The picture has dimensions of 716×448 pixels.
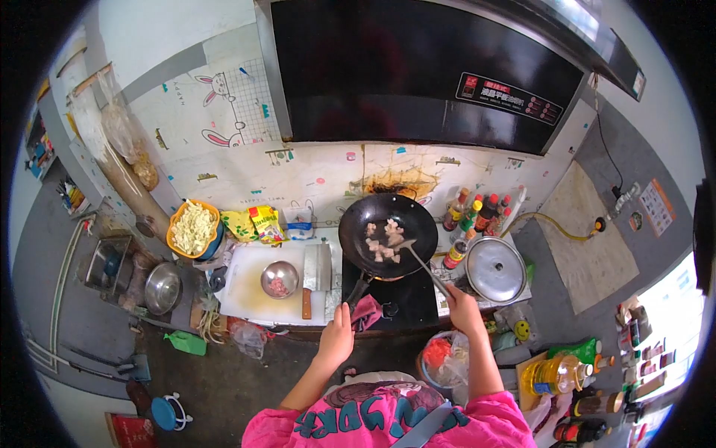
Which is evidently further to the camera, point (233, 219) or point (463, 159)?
point (233, 219)

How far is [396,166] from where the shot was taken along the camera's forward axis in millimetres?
757

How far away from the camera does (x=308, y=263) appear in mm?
895

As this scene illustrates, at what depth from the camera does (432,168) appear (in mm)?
765

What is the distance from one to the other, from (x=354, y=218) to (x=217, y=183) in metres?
0.548

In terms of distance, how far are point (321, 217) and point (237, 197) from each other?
0.365 metres

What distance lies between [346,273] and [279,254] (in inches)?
12.20

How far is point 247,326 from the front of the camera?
1230mm

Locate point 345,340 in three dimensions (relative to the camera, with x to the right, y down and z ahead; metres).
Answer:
(-0.035, 0.225, 0.464)

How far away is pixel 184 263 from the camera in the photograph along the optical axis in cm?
125.4

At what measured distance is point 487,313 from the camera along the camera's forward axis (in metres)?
1.146

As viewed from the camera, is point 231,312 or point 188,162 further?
point 231,312

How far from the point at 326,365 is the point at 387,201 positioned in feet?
1.923

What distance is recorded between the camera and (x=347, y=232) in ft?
2.349

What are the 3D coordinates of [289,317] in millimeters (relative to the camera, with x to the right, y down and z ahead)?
(-265, 296, 783)

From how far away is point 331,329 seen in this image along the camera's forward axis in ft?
1.598

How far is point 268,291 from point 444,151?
0.810 metres

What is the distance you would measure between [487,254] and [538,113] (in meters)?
0.570

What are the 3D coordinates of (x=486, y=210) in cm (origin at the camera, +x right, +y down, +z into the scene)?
(56.2, -11.7, 92.5)

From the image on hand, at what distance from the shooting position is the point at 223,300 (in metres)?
0.821

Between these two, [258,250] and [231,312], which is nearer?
[231,312]
